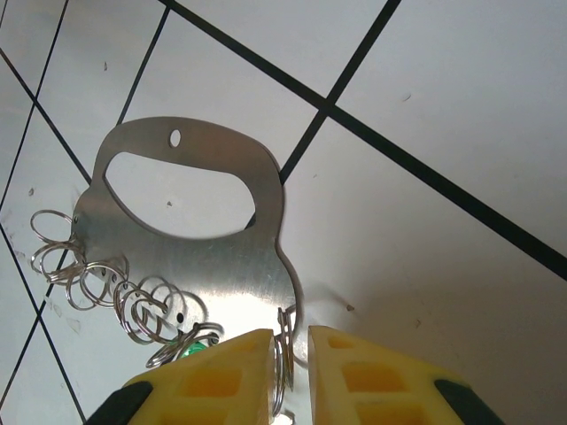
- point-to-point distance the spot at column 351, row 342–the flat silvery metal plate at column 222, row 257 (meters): 0.07
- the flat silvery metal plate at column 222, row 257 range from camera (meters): 0.13
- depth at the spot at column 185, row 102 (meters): 0.15
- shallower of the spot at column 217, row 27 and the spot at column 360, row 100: spot at column 360, row 100
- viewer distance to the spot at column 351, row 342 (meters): 0.08
